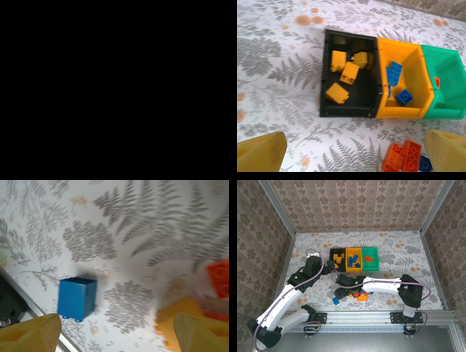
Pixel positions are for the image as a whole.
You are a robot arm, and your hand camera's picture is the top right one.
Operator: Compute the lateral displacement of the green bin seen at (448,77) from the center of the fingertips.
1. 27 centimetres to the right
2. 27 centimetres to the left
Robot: 1. 27 centimetres to the right
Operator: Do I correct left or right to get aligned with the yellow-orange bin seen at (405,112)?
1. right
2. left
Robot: 1. right
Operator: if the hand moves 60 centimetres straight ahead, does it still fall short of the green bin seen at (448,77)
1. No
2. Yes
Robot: 1. No
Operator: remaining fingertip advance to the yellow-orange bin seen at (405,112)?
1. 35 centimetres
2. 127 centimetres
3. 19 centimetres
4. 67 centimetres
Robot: 3. 19 centimetres
